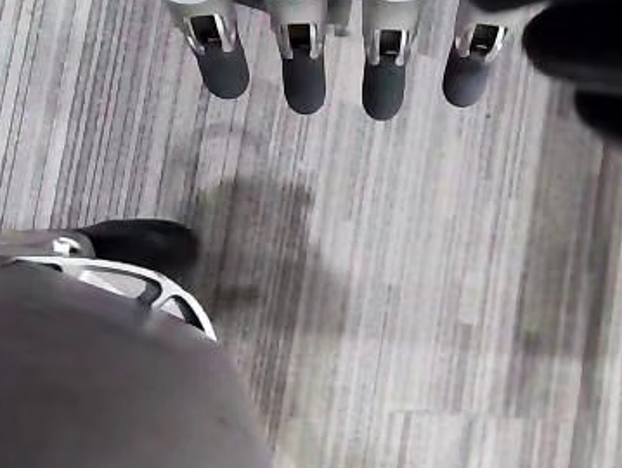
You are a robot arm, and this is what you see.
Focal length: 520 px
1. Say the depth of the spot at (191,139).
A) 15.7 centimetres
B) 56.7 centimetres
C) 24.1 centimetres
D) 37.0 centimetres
B)
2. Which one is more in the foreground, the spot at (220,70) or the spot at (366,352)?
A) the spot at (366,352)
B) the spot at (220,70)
B)
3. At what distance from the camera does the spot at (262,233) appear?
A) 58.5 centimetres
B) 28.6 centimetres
A)
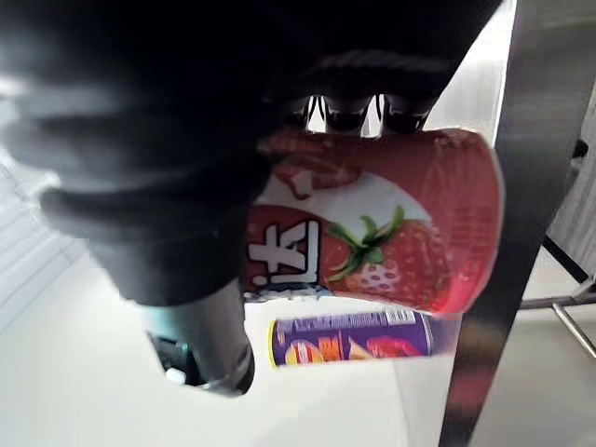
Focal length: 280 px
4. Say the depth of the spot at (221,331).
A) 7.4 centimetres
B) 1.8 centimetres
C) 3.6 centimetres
A)
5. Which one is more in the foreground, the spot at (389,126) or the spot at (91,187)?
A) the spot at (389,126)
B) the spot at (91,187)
B)
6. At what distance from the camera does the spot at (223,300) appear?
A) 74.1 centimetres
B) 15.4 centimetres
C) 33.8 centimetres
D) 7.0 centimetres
D)
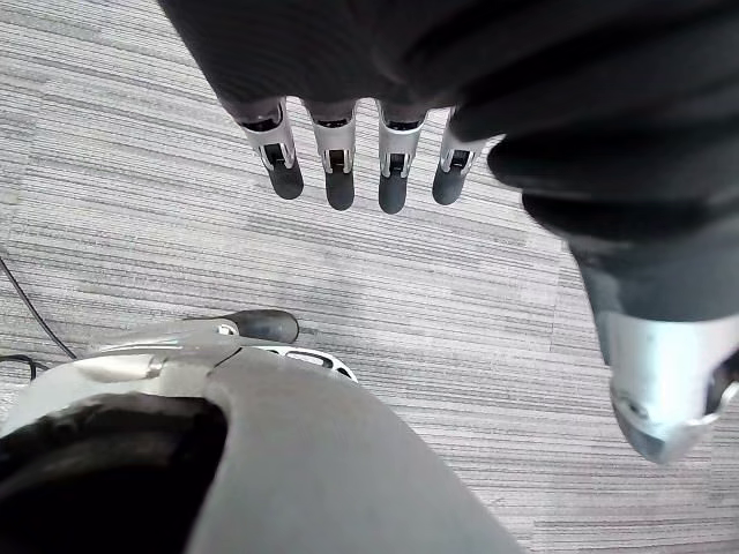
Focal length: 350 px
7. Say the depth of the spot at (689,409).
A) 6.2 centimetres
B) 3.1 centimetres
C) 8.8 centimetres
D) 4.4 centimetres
C)
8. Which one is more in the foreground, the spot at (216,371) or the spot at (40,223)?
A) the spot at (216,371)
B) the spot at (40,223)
A)
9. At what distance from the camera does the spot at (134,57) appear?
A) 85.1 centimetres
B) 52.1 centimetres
B)
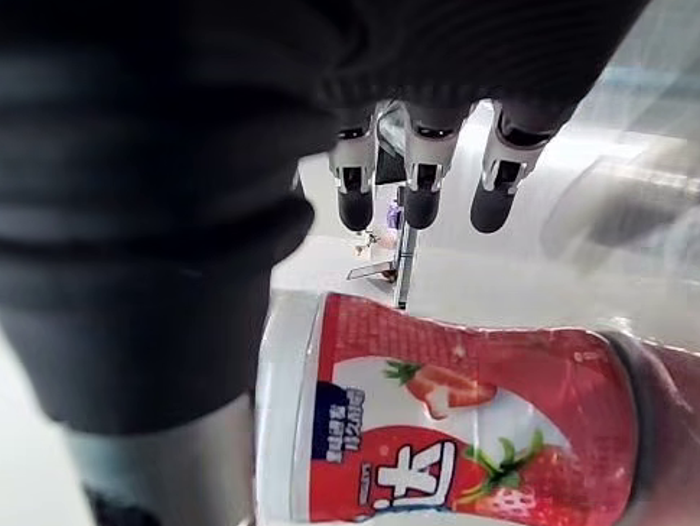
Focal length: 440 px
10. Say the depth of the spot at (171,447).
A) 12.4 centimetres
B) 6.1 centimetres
B)
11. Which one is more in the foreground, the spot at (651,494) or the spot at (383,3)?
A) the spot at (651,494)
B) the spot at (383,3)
B)
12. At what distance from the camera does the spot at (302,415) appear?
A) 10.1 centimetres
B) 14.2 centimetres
A)
